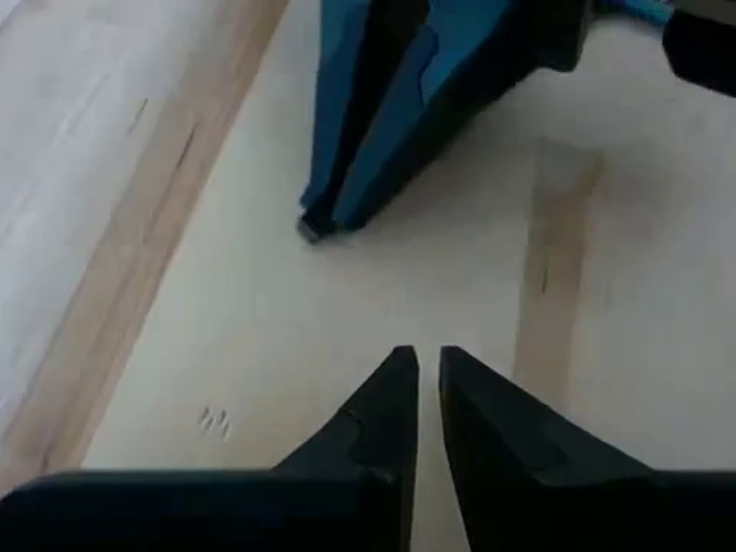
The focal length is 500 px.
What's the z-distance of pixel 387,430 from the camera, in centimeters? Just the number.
6.8
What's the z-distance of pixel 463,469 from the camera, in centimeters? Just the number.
8.4
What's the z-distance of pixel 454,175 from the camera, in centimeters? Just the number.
16.7
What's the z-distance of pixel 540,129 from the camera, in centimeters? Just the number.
17.5
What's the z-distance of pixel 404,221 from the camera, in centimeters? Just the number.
16.8
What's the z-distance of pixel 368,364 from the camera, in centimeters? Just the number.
16.3
